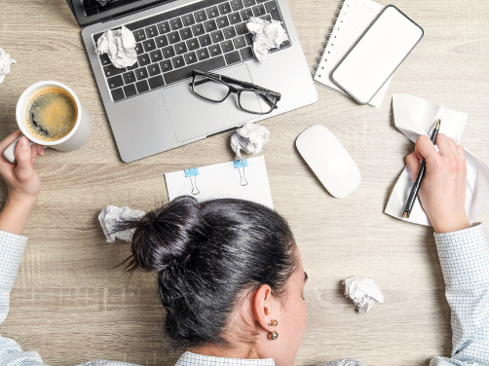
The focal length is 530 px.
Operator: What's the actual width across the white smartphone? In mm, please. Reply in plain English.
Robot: Looks like 69 millimetres.
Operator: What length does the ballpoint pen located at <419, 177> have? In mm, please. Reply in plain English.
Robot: close to 147 millimetres
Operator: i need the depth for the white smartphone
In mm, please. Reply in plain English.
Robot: About 763 millimetres.
